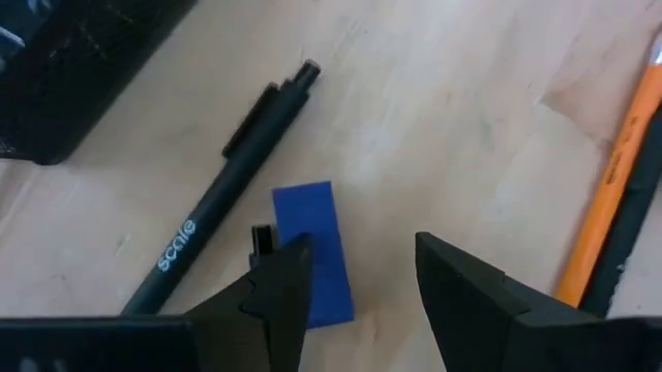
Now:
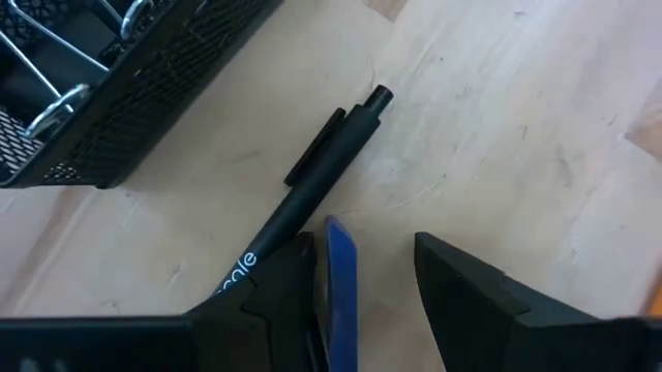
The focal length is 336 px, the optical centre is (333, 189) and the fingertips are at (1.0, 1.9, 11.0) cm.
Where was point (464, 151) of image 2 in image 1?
[393, 119]
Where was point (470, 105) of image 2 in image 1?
[395, 75]
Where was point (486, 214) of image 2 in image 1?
[416, 177]
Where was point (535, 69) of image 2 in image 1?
[453, 43]
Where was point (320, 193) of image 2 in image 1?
[256, 162]
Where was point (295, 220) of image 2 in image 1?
[232, 186]
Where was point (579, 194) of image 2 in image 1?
[502, 156]
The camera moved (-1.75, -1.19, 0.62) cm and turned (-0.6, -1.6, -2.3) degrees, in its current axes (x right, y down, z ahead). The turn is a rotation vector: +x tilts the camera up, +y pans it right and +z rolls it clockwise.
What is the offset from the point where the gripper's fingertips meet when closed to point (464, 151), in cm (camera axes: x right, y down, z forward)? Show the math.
Match in image 1: (393, 119)
Lens distortion: small
Without the rotation = (393, 119) rotated by (0.6, 1.6, 2.3) degrees = (406, 118)
Parallax in x = 406 - 464 = -58 px
Pixels from centre = 406 - 333 = 73 px
Depth = (focal length * move right - pixels from centre * move ahead) / parallax = (336 * (-1.75) - 73 * 0.62) / (-58) = (-588 - 45.26) / (-58) = -633.26 / (-58) = 10.9 cm
Right of the camera = (x - centre x) * depth / focal length = (464 - 333) * 10.9 / 336 = 4.2 cm
Down from the camera = (y - centre y) * depth / focal length = (151 - 189) * 10.9 / 336 = -1.2 cm
From the fingertips = (right, down, depth) - fingertips = (4.2, -1.2, 10.9) - (1.0, 1.9, 11.0) = (3.2, -3.1, -0.1) cm
Between the fingers? no
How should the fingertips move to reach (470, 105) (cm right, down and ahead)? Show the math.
Match in image 1: (395, 75)
Lens distortion: small
Without the rotation = (395, 75) rotated by (0.6, 1.6, 2.3) degrees = (410, 73)
Parallax in x = 410 - 470 = -60 px
Pixels from centre = 410 - 333 = 77 px
Depth = (focal length * move right - pixels from centre * move ahead) / parallax = (336 * (-1.75) - 77 * 0.62) / (-60) = (-588 - 47.74) / (-60) = -635.74 / (-60) = 10.6 cm
Right of the camera = (x - centre x) * depth / focal length = (470 - 333) * 10.6 / 336 = 4.3 cm
Down from the camera = (y - centre y) * depth / focal length = (105 - 189) * 10.6 / 336 = -2.6 cm
From the fingertips = (right, down, depth) - fingertips = (4.3, -2.6, 10.6) - (1.0, 1.9, 11.0) = (3.3, -4.5, -0.4) cm
Between the fingers? no
